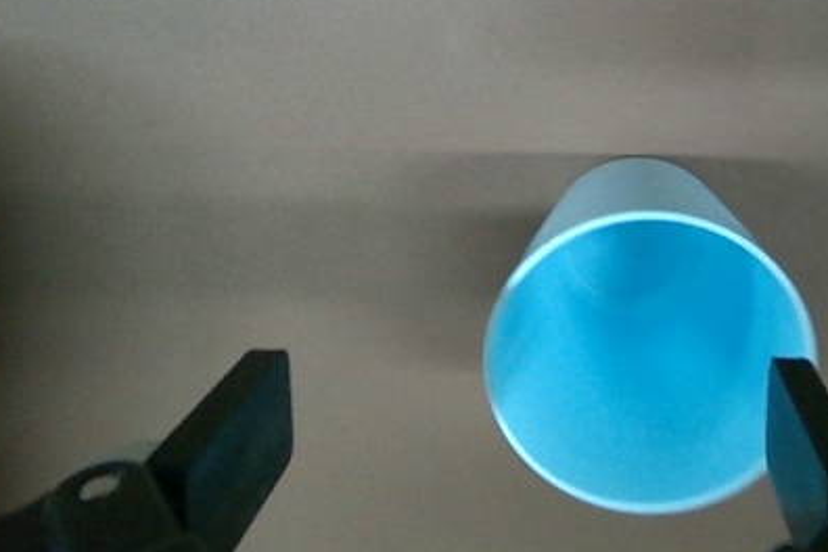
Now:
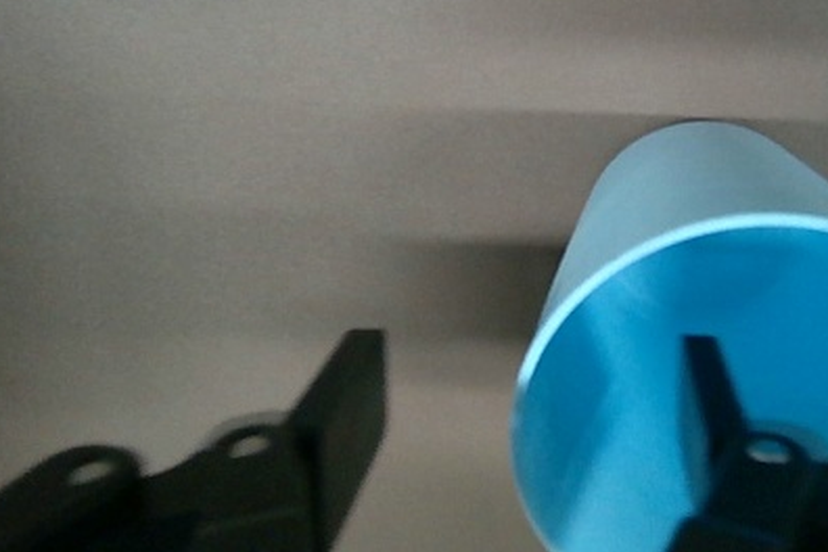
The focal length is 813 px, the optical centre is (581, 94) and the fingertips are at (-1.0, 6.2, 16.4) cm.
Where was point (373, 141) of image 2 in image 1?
[389, 176]
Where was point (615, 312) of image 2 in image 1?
[569, 297]
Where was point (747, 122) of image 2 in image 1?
[672, 157]
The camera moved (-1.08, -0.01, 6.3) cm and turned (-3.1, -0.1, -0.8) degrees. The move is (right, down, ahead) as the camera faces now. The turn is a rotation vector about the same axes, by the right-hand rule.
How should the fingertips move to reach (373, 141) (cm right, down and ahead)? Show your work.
In image 1: (389, 176)
Lens distortion: small, but the point shifts too little to triangulate reliably
Depth by eye ≈ 20.1 cm
Right of the camera = (x − centre x) × depth / focal length = (373 − 581) × 20.1 / 813 = -5.1 cm
Down from the camera = (y − centre y) × depth / focal length = (141 − 94) × 20.1 / 813 = 1.2 cm
Offset = (right, down, depth) − fingertips = (-5.1, 1.2, 20.1) − (-1.0, 6.2, 16.4) = (-4.1, -5.0, 3.7) cm
Between the fingers? no
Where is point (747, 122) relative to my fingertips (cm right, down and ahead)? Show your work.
In image 1: (672, 157)
Lens distortion: small
Without the rotation = (672, 157) rotated by (3.1, 0.1, 0.8) degrees = (673, 114)
Parallax in x = 673 − 747 = -74 px
Pixels from centre = 673 − 581 = 92 px
Depth = (focal length × move right − pixels from centre × move ahead) / parallax = (813 × (-1.08) − 92 × 6.3) / (-74) = (-878.04 − 579.6) / (-74) = -1457.64 / (-74) = 19.7 cm
Right of the camera = (x − centre x) × depth / focal length = (747 − 581) × 19.7 / 813 = 4.0 cm
Down from the camera = (y − centre y) × depth / focal length = (122 − 94) × 19.7 / 813 = 0.7 cm
Offset = (right, down, depth) − fingertips = (4.0, 0.7, 19.7) − (-1.0, 6.2, 16.4) = (5.0, -5.5, 3.3) cm
Between the fingers? no
